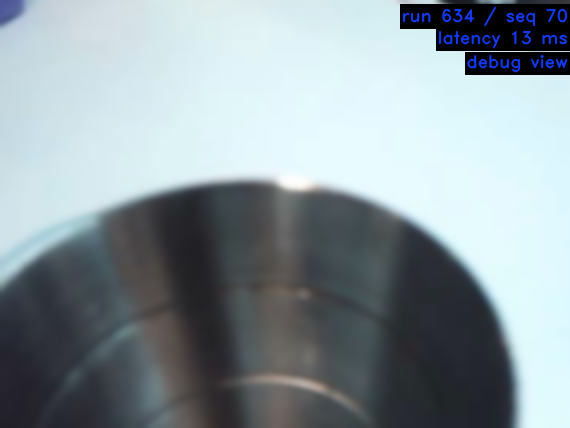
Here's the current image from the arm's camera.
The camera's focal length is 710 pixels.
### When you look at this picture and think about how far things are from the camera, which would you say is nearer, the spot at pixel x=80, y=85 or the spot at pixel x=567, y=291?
The spot at pixel x=567, y=291

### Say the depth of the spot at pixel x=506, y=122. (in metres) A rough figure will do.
0.35 m

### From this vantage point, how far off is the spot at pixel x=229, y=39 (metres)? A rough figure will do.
0.47 m

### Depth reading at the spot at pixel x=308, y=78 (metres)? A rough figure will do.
0.41 m

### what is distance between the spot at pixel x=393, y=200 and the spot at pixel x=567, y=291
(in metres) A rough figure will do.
0.09 m

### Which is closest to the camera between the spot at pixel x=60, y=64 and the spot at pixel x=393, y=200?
The spot at pixel x=393, y=200

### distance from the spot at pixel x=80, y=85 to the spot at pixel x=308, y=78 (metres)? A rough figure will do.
0.14 m

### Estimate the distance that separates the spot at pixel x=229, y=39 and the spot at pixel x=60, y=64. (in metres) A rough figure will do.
0.11 m

